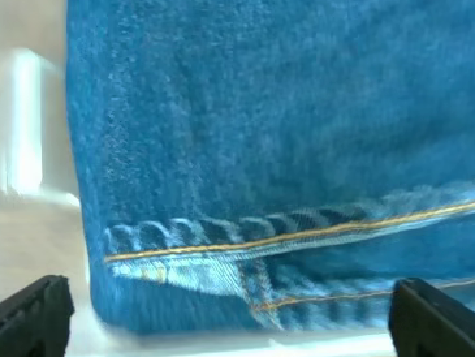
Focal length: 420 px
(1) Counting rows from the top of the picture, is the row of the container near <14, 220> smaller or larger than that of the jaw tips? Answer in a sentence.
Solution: The row number is smaller for the container near <14, 220>.
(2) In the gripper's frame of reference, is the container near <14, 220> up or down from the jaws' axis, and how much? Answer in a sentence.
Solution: The up/down offset of the container near <14, 220> from the tool axis, in gripper coordinates, is 2.9 in down.
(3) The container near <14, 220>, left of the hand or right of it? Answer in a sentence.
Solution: The side of the gripper that the container near <14, 220> is on is the left.
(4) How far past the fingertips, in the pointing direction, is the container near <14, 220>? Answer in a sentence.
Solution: Only counting the approach direction, the container near <14, 220> is forward of the fingertip plane by 5.3 in.
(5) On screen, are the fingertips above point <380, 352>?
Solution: Yes.
